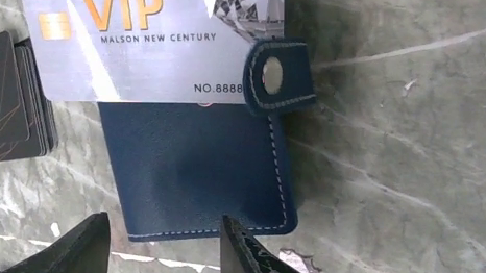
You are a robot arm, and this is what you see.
**Question:** How far in front of the tool tip does the navy card holder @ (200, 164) sit along the gripper's pointing direction, ignoring sideways offset?
(a) 1.1 centimetres (b) 4.8 centimetres (c) 2.3 centimetres (d) 0.5 centimetres
**Answer:** c

**Question:** The navy card holder: left or right of the hand?
(a) left (b) right
**Answer:** b

**Question:** Is the arm lined up on the white credit card, give or take 2 centimetres?
(a) Yes (b) No
**Answer:** b

**Question:** How far to go forward till I'm level with the white credit card?
(a) 2.2 centimetres (b) 12.4 centimetres (c) 7.0 centimetres (d) 3.9 centimetres
**Answer:** d

